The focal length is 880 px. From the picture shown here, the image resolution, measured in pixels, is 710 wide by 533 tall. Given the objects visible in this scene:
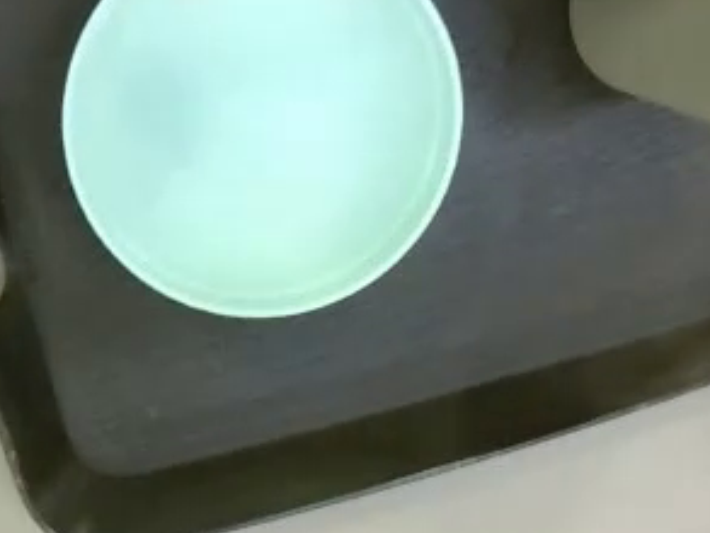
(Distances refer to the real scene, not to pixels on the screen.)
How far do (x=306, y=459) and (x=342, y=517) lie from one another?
47 mm

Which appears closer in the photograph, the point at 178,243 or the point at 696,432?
the point at 178,243

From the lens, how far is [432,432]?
0.341m

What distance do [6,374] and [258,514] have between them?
0.105 metres

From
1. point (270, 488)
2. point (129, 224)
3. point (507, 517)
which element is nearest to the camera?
point (129, 224)

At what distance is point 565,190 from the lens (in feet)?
1.128

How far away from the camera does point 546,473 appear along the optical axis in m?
0.395

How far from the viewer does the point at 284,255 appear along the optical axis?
0.276 meters

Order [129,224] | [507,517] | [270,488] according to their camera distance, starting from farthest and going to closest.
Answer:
[507,517] > [270,488] > [129,224]

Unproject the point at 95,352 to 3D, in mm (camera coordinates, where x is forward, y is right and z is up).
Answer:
(294, -89, -30)

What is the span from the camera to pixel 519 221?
340 mm

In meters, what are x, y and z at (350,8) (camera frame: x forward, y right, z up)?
(0.277, -0.001, 0.083)

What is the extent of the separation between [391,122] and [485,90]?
5.3 cm

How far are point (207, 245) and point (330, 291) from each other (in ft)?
0.134

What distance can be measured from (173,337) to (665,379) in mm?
211

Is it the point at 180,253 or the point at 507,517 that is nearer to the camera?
the point at 180,253

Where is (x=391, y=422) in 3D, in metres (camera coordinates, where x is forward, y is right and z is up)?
(0.341, 0.015, -0.061)

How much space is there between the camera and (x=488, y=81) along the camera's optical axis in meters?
0.318

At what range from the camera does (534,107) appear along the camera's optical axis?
0.328 meters

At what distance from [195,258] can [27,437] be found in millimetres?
91

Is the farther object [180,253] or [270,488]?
[270,488]

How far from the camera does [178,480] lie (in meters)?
0.314

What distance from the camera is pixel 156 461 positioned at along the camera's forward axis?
0.313 metres
